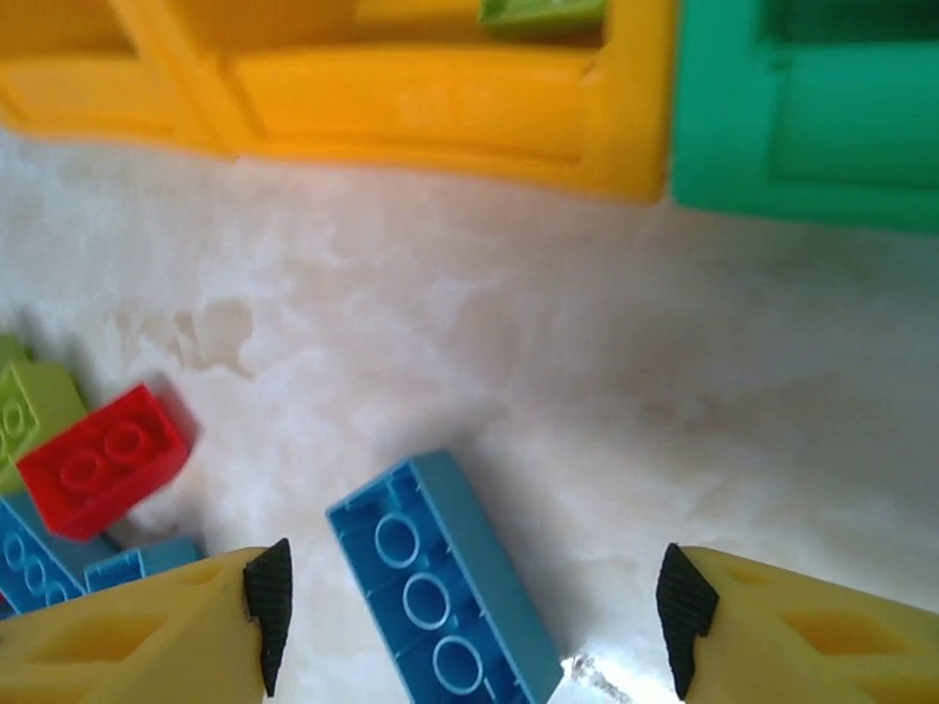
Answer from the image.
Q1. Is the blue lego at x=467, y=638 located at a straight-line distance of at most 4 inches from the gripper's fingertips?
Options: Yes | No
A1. Yes

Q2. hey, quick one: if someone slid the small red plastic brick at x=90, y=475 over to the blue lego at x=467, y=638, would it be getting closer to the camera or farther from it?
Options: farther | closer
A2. closer

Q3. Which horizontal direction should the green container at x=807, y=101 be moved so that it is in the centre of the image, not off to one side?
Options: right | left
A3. left

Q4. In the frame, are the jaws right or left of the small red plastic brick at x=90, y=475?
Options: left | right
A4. right

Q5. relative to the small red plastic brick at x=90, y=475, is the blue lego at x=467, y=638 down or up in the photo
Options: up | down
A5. down

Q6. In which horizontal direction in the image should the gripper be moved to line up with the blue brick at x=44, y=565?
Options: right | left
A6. left

